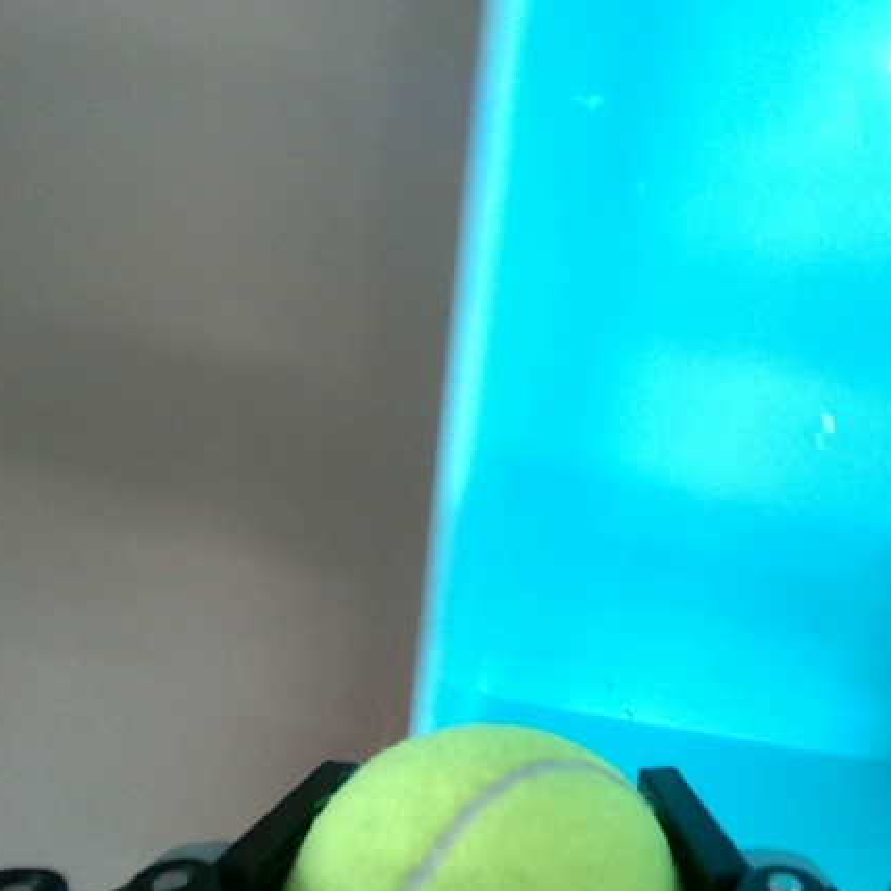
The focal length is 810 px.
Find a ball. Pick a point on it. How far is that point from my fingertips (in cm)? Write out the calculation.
Where the fingertips would meet: at (505, 796), depth ≈ 16.4 cm
Ball: at (481, 885), depth ≈ 10.4 cm
Forward = object depth - fingertip depth = 10.4 - 16.4 = -6.0 cm
Right of the fingertips ≈ 0.1 cm
Down from the fingertips ≈ -1.0 cm
Total distance = √(forward² + right² + down²) = √((-6.0)² + 0.1² + (-1.0)²) = 6.1 cm
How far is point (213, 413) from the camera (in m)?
0.300
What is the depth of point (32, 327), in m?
0.287
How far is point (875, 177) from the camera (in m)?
0.262
